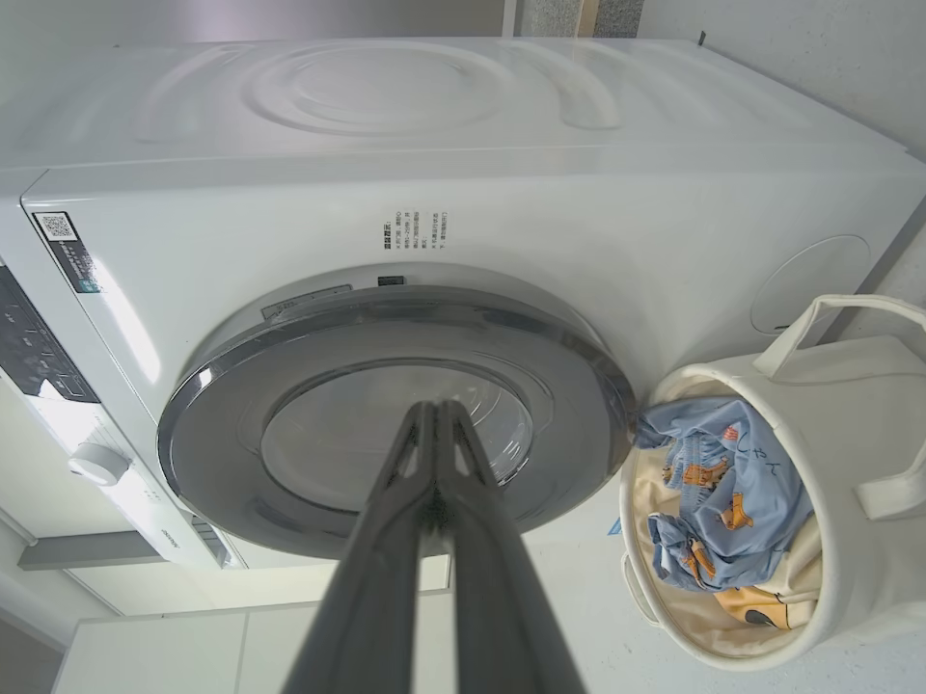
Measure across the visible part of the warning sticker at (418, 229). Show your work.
Physical span ~ 5.0 cm
Edges: (381, 229), (449, 229)
Apparent span = 449 - 381 = 68 px
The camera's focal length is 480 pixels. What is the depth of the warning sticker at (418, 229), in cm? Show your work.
Distance = focal length * physical span / apparent span = 480 * 5.0 / 68 = 35.3 cm
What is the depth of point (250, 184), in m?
0.33
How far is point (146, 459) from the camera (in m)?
0.51
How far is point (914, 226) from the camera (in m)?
0.41
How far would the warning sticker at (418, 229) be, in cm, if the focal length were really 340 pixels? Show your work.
Distance = focal length * physical span / apparent span = 340 * 5.0 / 68 = 25.0 cm
